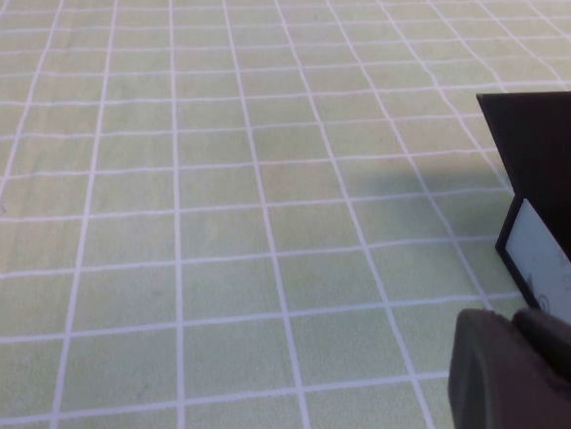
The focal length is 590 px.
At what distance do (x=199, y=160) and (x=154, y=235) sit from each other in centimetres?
6.6

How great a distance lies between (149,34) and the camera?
46.9 centimetres

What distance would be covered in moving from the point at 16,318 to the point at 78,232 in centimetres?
5.7

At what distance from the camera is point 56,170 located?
0.338 m

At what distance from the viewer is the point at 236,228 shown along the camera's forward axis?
305mm

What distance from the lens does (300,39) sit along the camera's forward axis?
46.8 cm

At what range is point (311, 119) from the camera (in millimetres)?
383

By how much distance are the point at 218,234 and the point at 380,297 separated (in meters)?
0.088

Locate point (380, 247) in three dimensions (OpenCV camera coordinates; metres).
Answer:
(0.048, 0.017, 0.296)

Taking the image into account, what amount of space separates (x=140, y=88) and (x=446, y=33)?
246 mm

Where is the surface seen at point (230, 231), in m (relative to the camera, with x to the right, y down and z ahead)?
(-0.029, 0.009, 0.303)

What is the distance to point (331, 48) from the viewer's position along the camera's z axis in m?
0.457

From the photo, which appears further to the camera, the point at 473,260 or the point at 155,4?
the point at 155,4

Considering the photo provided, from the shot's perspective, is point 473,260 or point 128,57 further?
point 128,57

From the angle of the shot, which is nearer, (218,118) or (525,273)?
(525,273)

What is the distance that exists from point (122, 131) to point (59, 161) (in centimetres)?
4.4

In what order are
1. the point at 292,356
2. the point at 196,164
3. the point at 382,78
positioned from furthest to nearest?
the point at 382,78 → the point at 196,164 → the point at 292,356

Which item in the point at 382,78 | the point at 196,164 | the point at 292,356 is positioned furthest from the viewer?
the point at 382,78

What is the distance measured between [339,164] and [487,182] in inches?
3.32

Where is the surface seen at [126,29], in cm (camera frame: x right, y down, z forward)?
(-12.7, -14.8, 47.5)

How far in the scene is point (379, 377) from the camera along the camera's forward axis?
24.0 centimetres

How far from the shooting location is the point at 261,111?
38.9 centimetres

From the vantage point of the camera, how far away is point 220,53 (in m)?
0.449
